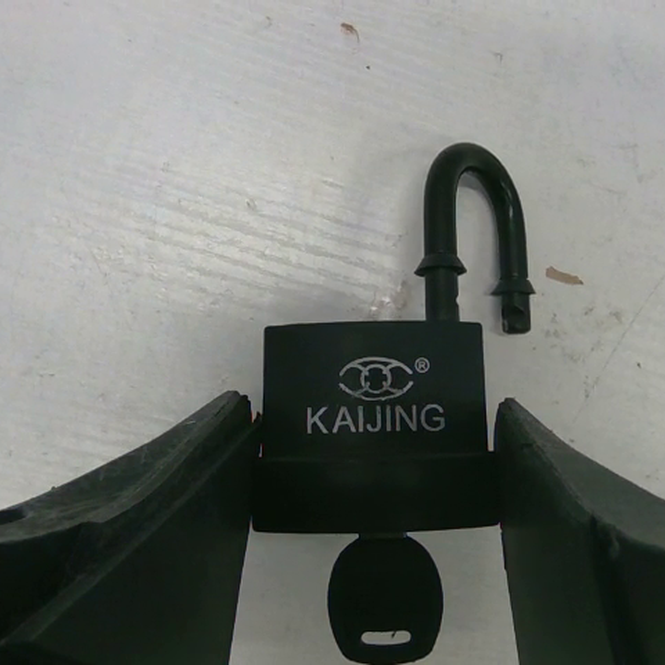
The black-headed key sits 4 cm from the gripper's fingertips.
The camera depth at the black padlock is 14 cm.
